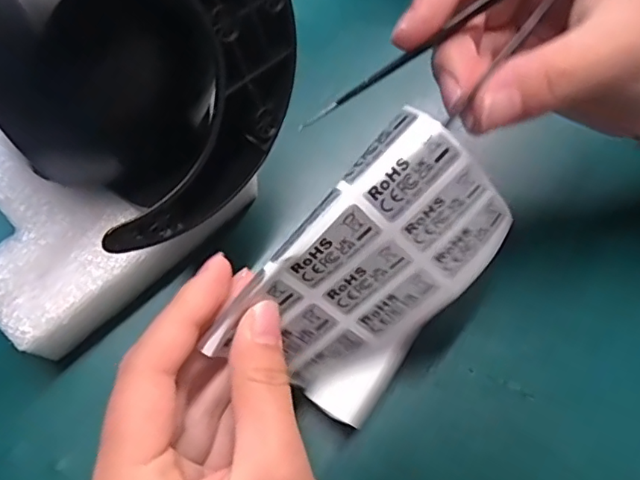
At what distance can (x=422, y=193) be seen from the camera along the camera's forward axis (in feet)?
0.583

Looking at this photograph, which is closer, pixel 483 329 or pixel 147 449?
pixel 147 449

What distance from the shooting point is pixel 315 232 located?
0.176m

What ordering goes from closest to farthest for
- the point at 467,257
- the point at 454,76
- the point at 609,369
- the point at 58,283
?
the point at 454,76
the point at 467,257
the point at 58,283
the point at 609,369

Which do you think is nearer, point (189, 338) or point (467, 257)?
point (189, 338)

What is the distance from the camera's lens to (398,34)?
0.174m

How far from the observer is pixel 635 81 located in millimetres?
175

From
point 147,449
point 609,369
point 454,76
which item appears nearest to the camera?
point 147,449

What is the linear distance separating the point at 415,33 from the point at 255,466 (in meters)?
0.139

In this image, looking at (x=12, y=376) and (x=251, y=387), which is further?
(x=12, y=376)

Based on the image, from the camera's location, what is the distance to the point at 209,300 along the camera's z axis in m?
0.172

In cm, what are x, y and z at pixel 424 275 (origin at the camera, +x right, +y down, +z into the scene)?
(3.7, 1.3, 19.6)

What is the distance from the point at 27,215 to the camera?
23.4cm

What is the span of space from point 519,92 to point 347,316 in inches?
3.68

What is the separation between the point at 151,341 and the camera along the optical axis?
162 mm

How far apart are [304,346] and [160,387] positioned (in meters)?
0.059

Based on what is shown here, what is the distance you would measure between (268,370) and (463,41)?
0.407 ft

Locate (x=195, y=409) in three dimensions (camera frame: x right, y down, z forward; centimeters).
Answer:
(-4.3, 5.9, 19.1)

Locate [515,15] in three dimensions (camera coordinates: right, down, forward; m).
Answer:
(0.071, -0.081, 0.200)

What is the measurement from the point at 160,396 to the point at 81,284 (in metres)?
0.091

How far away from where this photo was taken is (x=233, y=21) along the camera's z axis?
0.628 feet

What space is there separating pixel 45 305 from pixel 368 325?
0.426ft

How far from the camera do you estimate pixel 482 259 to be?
203mm
